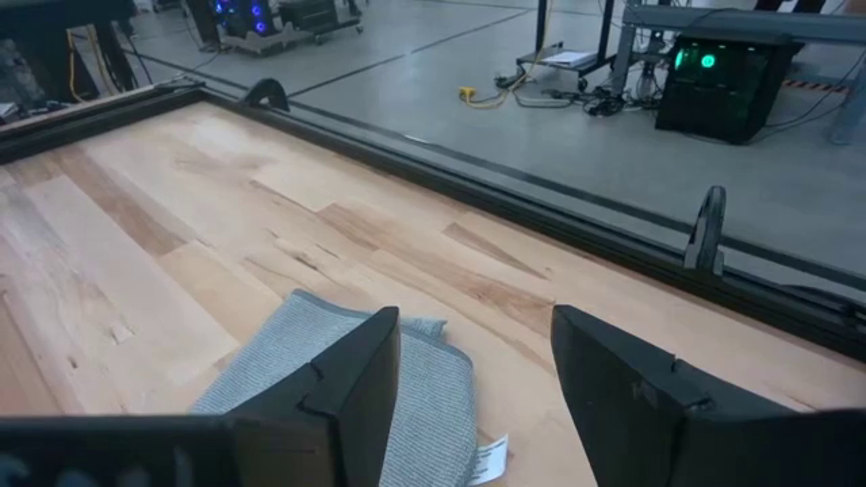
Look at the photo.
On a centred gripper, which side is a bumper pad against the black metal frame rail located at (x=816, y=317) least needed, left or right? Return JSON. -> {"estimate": "left"}
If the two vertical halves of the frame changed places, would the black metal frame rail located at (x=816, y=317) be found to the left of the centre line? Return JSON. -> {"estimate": "yes"}
